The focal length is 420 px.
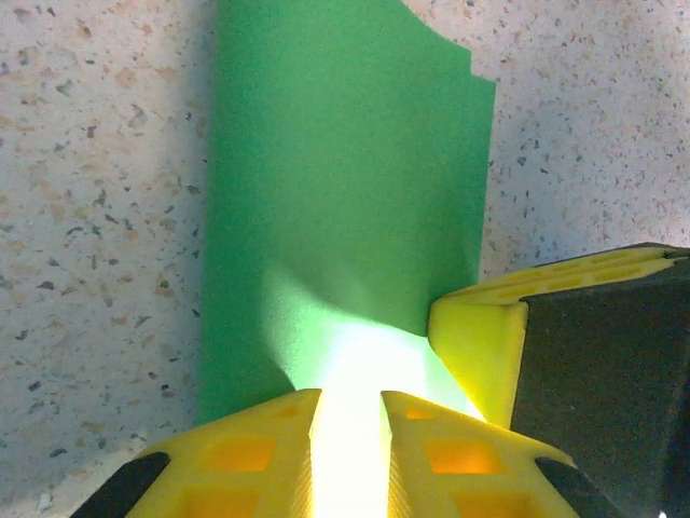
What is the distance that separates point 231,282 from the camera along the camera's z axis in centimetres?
10.4

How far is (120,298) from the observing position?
95mm

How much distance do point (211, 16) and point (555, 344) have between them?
0.366 feet

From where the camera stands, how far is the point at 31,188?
0.086 m

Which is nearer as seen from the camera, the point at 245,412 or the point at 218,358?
the point at 245,412

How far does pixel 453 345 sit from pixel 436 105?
73 millimetres

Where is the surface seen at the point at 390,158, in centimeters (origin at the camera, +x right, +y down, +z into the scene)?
(1.3, -2.9, 12.3)

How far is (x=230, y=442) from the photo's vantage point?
0.072m

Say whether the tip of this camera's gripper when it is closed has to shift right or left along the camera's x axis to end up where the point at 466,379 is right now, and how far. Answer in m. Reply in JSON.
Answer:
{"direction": "right", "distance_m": 0.032}

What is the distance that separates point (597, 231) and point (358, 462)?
131mm

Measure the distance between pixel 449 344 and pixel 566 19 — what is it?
0.130 metres

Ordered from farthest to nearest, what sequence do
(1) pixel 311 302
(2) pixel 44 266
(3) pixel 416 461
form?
(1) pixel 311 302, (2) pixel 44 266, (3) pixel 416 461

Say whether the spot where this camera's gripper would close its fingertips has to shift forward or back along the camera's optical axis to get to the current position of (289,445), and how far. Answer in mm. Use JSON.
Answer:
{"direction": "back", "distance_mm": 25}

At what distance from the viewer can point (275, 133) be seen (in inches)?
4.19

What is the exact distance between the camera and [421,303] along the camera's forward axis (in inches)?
5.16

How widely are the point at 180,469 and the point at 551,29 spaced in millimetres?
177

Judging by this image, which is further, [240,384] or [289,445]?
[240,384]

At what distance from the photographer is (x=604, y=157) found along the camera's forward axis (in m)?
0.170

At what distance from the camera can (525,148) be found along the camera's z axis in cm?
14.9

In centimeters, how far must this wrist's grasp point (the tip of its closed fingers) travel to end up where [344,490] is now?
4.3

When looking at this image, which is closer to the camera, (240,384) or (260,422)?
(260,422)

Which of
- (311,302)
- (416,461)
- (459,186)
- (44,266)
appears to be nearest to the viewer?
(416,461)

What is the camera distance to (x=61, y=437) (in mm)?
91

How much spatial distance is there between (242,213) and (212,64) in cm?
3.6

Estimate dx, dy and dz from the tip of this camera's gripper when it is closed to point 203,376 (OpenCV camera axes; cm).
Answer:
(-3.6, -0.5, 1.0)

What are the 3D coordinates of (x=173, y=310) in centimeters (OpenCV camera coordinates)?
(-4.1, 1.2, 10.0)

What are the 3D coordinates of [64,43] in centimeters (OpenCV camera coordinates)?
(-5.9, -4.5, 8.7)
